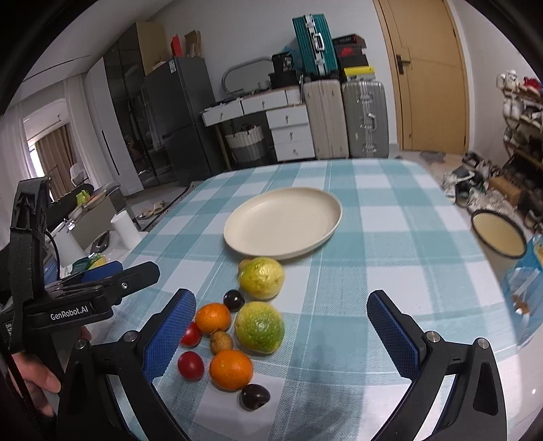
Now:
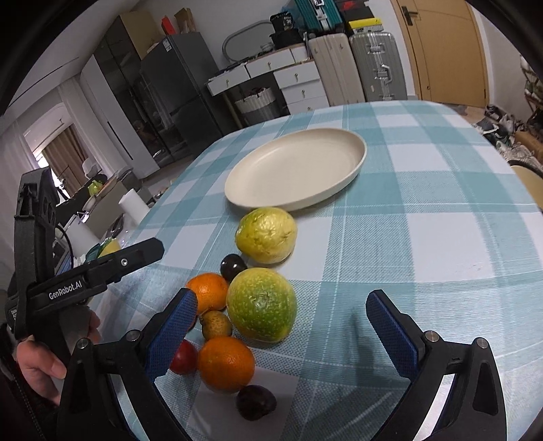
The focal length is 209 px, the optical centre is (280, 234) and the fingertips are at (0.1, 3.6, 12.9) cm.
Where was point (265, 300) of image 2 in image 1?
[265, 323]
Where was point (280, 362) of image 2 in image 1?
[271, 368]
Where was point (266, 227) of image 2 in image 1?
[264, 273]
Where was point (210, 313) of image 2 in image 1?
[218, 332]
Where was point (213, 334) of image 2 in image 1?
[221, 348]
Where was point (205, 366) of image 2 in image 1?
[217, 370]
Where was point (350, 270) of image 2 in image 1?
[322, 307]
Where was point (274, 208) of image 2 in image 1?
[268, 258]
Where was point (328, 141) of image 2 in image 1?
[312, 200]
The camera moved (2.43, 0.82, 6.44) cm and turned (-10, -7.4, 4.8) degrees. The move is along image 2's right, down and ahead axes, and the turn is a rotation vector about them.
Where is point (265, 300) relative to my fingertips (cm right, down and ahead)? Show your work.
Same point in image 1: (265, 323)
Lens distortion: small
Without the rotation = (265, 323) rotated by (10, 7.4, -4.8) degrees = (298, 282)
Shift in x = 298 − 265 = 33 px
Pixels from centre = 298 − 280 = 18 px
Depth = (focal length × move right − pixels from centre × move ahead) ÷ shift = (209 × 2.43 − 18 × 6.44) ÷ 33 = (507.87 − 115.92) ÷ 33 = 391.95 ÷ 33 = 11.9 cm
Right of the camera = (x − centre x) × depth ÷ focal length = (265 − 280) × 11.9 ÷ 209 = -0.9 cm
Down from the camera = (y − centre y) × depth ÷ focal length = (300 − 234) × 11.9 ÷ 209 = 3.8 cm
Offset = (right, down, depth) − fingertips = (-0.9, 3.8, 11.9) − (0.1, 3.6, 12.9) = (-1.0, 0.2, -1.0) cm
Between the fingers? yes
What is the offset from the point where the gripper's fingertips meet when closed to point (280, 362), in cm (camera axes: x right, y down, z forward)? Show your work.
Same point in image 1: (271, 368)
Lens distortion: too large to triangulate
Depth by eye ≈ 12.7 cm
Right of the camera ≈ 0.0 cm
Down from the camera ≈ 8.9 cm
Offset = (right, down, depth) − fingertips = (0.0, 8.9, 12.7) − (0.1, 3.6, 12.9) = (-0.1, 5.3, -0.2) cm
Between the fingers? no
